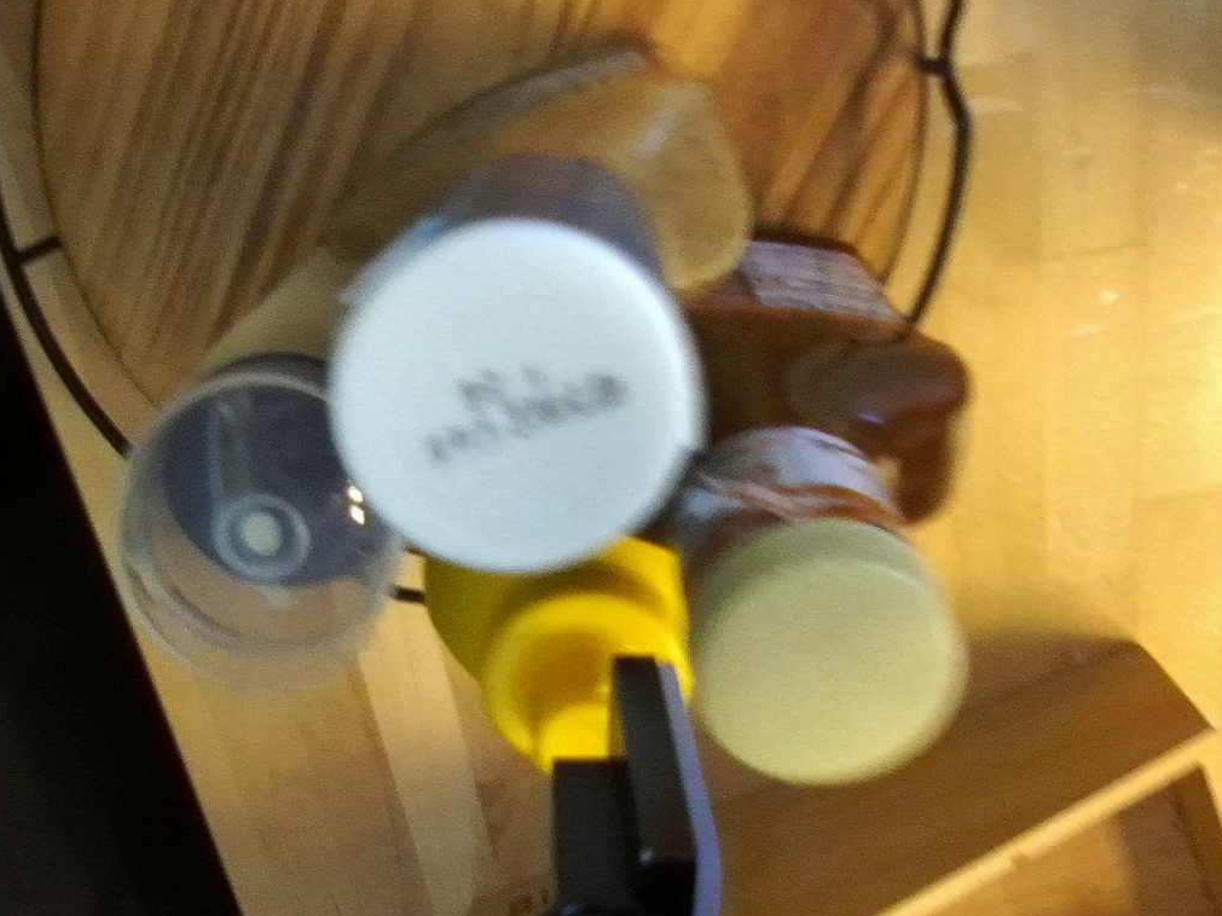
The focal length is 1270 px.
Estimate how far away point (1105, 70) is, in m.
0.338
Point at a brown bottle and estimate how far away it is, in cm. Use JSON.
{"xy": [820, 360], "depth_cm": 22.7}
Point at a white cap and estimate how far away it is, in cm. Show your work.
Pixel: (514, 355)
Edge pixels: (345, 463), (685, 326)
Span in the image = sqrt((685 - 345)^2 + (463 - 326)^2) = 367 px
Actual span: about 4.1 cm
Distance from the camera = focal length * actual span / span in the image = 1270 * 4.1 / 367 = 14.2 cm
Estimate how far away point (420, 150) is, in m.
0.318
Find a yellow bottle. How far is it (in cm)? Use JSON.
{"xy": [538, 632], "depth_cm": 22.6}
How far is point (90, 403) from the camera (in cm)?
36.8
